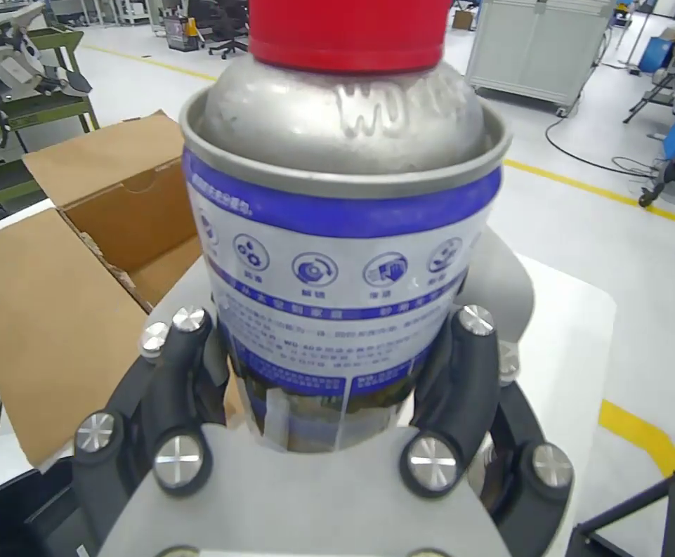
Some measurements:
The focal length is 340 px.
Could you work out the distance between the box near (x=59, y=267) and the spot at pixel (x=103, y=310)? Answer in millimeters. ~88 mm
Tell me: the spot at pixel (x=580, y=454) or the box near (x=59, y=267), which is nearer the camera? The box near (x=59, y=267) is closest.
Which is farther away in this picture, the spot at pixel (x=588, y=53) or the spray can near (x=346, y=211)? The spot at pixel (x=588, y=53) sits farther back.
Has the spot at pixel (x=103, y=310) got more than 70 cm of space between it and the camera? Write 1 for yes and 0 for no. 0
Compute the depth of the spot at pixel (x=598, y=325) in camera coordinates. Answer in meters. Roughly 0.507 m.
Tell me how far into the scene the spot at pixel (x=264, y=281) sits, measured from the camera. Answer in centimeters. 6.2 cm or so.
